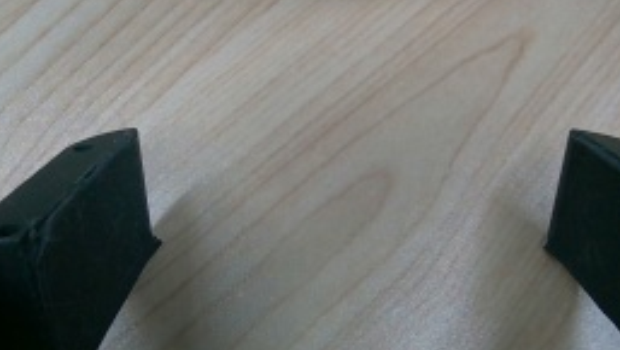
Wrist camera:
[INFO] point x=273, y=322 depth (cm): 9.6
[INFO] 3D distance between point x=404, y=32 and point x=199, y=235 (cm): 6.6
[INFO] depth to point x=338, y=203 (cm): 10.5
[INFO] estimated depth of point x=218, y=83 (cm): 11.8
